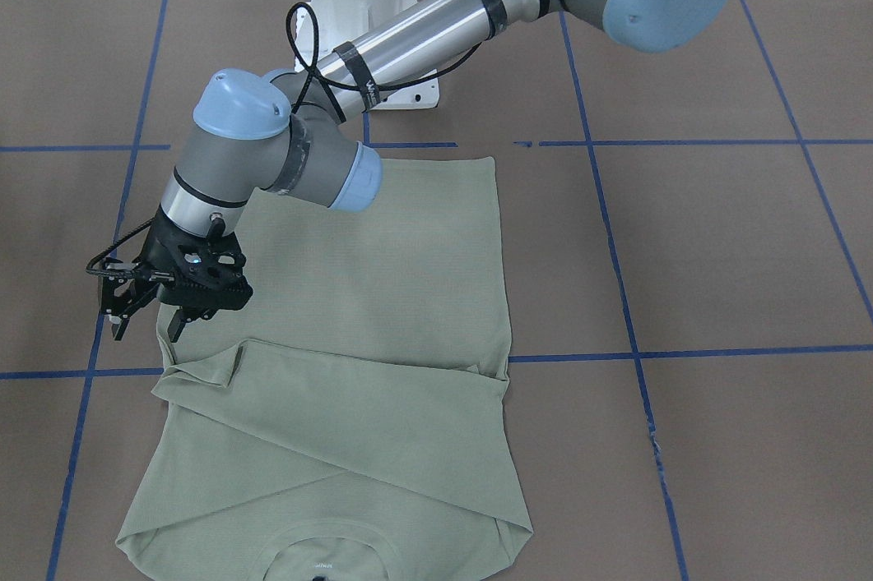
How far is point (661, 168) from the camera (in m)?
1.011
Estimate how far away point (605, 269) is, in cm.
92.0
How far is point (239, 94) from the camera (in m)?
0.488
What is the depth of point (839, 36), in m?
1.180
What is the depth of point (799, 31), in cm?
117.7
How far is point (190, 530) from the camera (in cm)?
72.8
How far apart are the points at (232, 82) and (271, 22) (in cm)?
72.5
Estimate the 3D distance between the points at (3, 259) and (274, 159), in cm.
61.4
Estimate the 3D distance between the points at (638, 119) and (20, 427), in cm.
111.9
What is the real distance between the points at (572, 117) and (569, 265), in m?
0.313
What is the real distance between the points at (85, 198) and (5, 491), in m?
0.452
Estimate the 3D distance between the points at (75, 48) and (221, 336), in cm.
66.8
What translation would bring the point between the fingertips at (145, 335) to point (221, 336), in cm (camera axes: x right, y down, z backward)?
3.4, 1.5, -17.2
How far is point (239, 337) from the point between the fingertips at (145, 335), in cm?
18.0
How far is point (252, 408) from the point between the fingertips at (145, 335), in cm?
18.9
